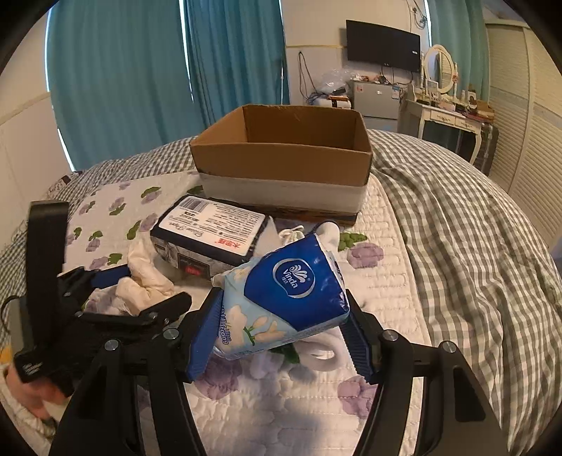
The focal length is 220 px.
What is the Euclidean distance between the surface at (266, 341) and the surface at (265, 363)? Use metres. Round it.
Around 0.08 metres
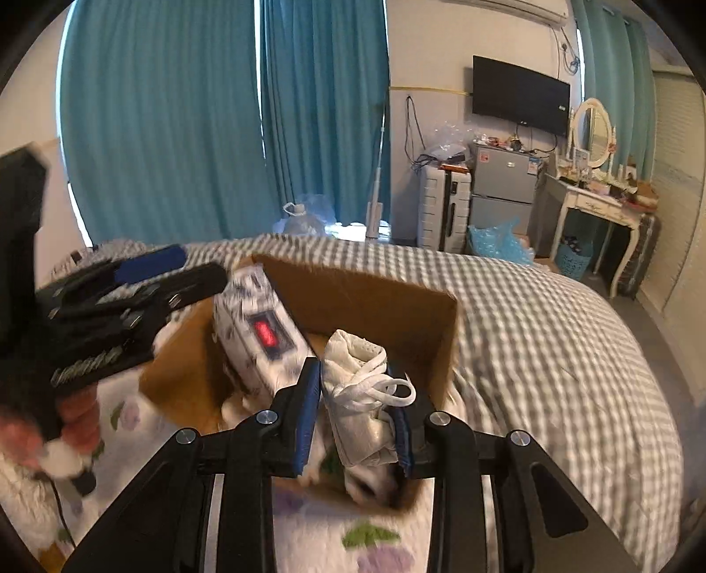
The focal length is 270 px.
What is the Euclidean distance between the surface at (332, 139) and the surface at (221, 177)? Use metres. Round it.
Around 0.86 metres
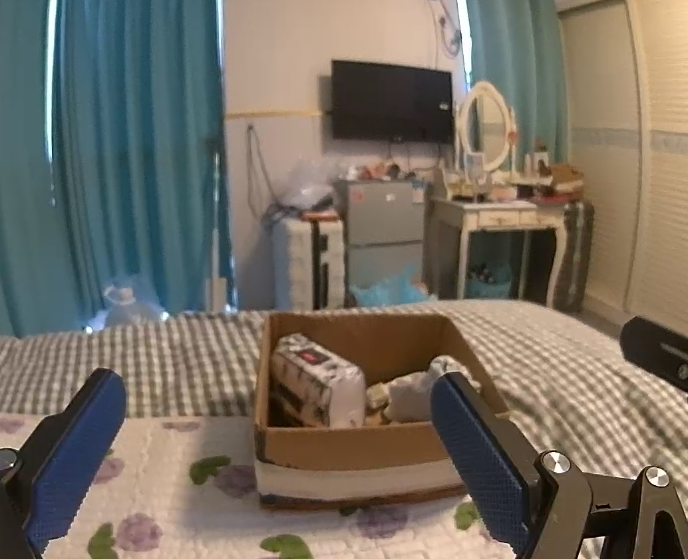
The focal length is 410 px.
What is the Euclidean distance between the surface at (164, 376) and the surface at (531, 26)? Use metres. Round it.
Around 2.81 metres
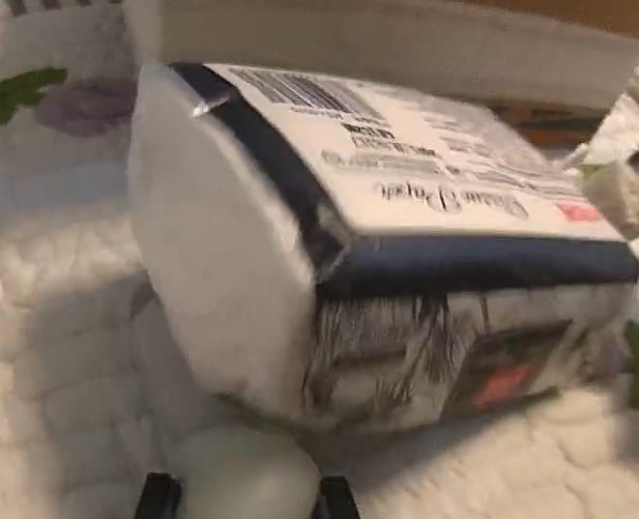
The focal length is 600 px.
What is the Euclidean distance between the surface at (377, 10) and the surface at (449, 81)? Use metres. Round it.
Around 0.05 metres
